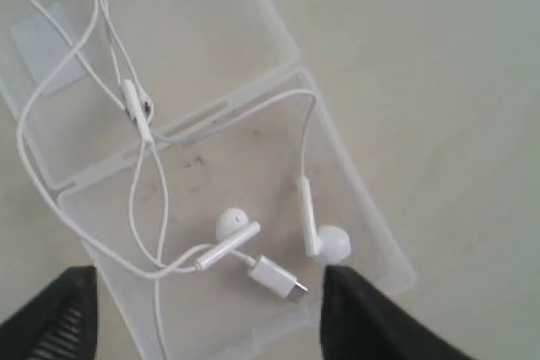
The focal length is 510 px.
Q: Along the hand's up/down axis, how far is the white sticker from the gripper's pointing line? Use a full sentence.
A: The up/down offset of the white sticker from the tool axis, in the tool frame, is 46 mm up.
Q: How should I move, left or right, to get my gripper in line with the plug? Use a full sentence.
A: To bring the tool in line with the plug, nudge it right.
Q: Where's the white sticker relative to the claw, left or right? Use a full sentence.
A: The side of the gripper that the white sticker is on is the left.
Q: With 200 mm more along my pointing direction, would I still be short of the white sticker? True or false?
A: false
